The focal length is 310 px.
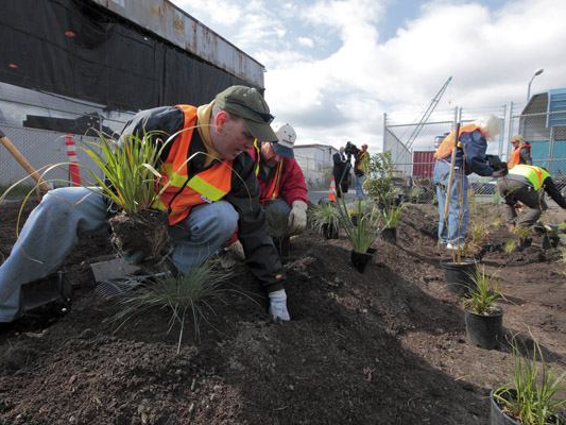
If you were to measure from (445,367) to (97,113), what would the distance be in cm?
764

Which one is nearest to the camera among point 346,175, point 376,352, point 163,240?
point 163,240

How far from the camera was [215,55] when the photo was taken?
10.6m

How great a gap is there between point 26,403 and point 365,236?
2.48 metres

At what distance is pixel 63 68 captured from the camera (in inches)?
240

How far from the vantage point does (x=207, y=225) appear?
1840 mm

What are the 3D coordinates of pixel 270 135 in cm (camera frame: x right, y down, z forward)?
(-7, -42, 171)

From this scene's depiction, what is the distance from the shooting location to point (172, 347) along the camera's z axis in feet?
3.97

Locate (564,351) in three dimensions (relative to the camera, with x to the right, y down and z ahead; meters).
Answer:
(1.84, 0.91, 2.12)

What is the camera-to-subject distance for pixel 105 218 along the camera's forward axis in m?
1.70

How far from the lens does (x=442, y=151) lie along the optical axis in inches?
174

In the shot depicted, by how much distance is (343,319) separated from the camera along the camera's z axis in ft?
6.39

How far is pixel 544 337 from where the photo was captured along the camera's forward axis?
7.53ft

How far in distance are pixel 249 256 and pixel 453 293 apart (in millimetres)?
2141

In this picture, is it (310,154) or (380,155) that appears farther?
(310,154)

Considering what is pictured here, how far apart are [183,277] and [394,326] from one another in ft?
4.86

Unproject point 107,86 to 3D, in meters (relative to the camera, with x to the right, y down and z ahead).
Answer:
(-3.98, -2.86, 7.03)

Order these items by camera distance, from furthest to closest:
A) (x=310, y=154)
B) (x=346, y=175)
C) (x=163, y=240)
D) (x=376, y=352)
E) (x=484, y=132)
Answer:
(x=310, y=154), (x=346, y=175), (x=484, y=132), (x=376, y=352), (x=163, y=240)

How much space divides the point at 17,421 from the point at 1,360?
32 centimetres

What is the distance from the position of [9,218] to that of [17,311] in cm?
252

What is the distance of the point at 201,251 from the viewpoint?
6.27 ft

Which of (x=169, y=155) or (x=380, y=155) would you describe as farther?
(x=380, y=155)

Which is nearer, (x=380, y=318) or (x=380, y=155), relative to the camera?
(x=380, y=318)
